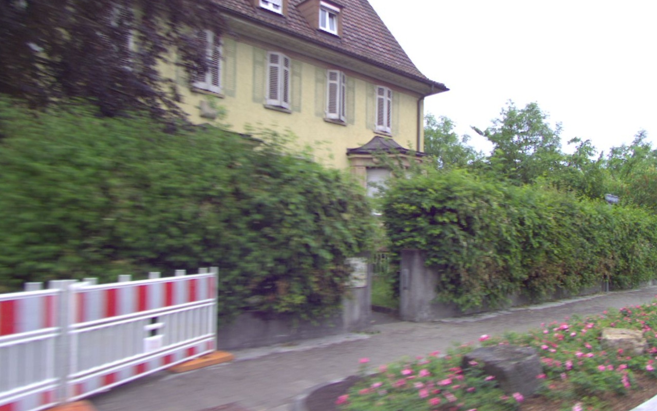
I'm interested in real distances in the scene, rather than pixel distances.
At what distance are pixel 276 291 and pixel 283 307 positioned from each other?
256mm

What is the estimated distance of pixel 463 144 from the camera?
24.5 metres

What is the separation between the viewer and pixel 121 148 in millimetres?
5422

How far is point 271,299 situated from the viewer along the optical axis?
6.80 metres

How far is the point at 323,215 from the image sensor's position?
6955 mm

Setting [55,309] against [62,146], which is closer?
[55,309]

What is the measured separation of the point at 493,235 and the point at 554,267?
258 cm

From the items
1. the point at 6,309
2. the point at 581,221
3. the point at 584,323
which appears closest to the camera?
the point at 6,309

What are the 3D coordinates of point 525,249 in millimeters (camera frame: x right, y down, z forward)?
(4319, 940, 11267)

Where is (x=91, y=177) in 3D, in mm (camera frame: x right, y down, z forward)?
(-2415, -277, 5174)

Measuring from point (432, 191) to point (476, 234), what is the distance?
3.73 ft

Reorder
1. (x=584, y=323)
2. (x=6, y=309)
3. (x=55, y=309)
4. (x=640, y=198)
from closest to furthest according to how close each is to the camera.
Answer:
(x=6, y=309) < (x=55, y=309) < (x=584, y=323) < (x=640, y=198)

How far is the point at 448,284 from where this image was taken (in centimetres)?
961

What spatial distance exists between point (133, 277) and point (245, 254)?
4.81ft

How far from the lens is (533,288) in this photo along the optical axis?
11.8 m

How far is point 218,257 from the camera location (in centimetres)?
605

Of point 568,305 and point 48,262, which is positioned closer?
point 48,262

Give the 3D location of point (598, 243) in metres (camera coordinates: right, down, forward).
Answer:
(7.04, 0.97, 13.42)

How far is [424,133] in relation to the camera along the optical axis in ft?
68.8

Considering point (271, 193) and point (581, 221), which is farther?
point (581, 221)

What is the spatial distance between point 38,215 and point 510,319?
789 centimetres

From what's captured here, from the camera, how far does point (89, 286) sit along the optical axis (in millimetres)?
5157

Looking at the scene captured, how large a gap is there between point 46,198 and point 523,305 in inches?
391
